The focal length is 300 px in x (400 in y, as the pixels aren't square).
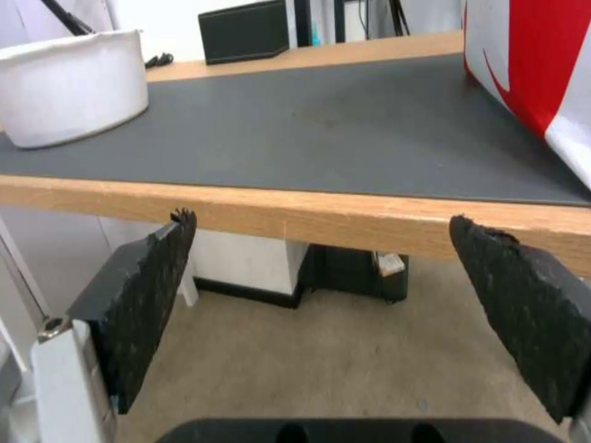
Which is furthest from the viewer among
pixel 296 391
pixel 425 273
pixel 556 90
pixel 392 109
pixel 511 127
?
pixel 425 273

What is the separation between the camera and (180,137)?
0.374 meters

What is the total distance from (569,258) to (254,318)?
1156mm

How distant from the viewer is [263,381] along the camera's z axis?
1030mm

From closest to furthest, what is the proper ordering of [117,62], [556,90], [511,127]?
[556,90], [511,127], [117,62]

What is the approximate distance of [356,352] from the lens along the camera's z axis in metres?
1.057

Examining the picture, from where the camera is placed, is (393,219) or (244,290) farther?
(244,290)

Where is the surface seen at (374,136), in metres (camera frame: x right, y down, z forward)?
(0.075, -0.061, 0.289)

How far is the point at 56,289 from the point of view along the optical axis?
100.4cm

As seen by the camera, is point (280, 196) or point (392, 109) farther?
point (392, 109)

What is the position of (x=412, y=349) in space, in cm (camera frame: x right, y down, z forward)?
(40.3, 33.1, 103.5)

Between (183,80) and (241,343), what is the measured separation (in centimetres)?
76.6

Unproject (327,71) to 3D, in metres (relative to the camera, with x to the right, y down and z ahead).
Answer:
(0.056, -0.195, 0.524)

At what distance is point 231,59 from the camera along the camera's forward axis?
0.782 m

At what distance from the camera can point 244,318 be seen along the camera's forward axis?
1249 millimetres

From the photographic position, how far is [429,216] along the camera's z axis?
19.4 cm

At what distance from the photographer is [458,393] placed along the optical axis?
2.981 ft

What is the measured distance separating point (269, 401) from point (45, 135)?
81.1 centimetres

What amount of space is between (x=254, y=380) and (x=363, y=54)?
839 millimetres

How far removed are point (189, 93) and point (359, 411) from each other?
806mm

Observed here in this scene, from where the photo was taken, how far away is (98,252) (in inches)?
45.71

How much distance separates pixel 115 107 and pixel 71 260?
85.6 cm
